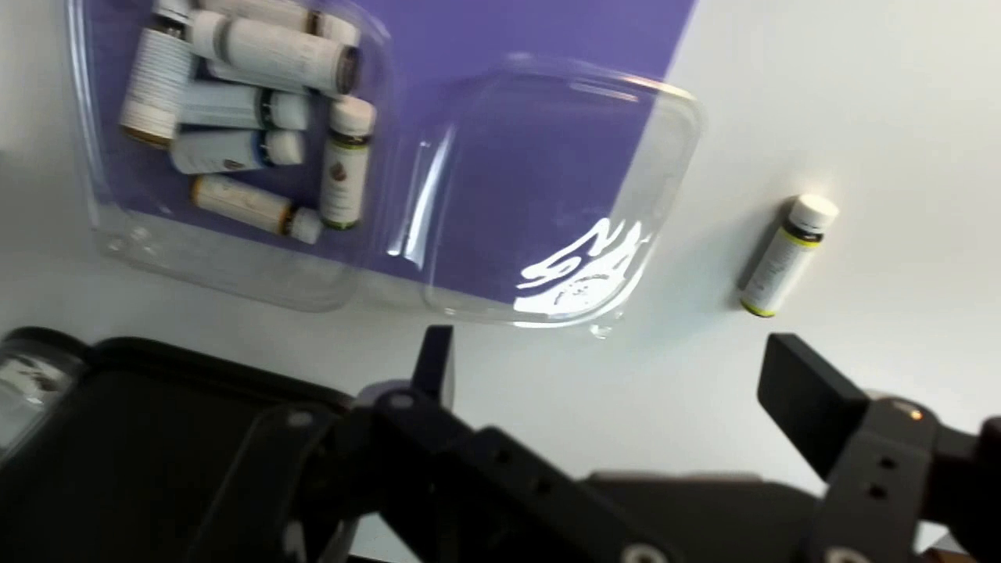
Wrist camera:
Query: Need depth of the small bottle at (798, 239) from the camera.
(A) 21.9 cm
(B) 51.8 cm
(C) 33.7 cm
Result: (C) 33.7 cm
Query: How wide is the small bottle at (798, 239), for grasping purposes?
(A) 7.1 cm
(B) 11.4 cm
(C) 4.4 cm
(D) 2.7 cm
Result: (D) 2.7 cm
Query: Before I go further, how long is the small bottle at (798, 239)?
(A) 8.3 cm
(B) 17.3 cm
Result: (A) 8.3 cm
